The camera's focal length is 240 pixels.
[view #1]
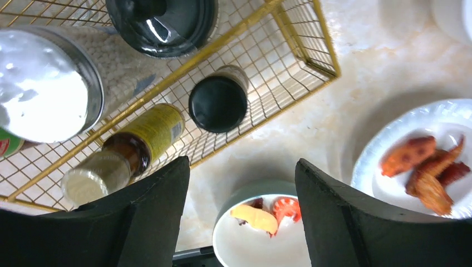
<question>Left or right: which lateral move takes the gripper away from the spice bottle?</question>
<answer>right</answer>
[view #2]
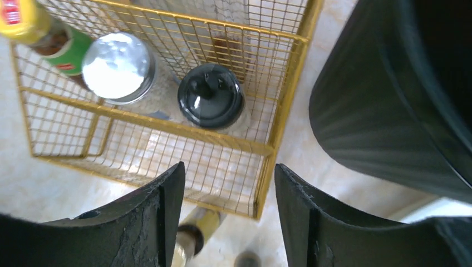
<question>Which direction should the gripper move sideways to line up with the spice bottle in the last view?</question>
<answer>left</answer>
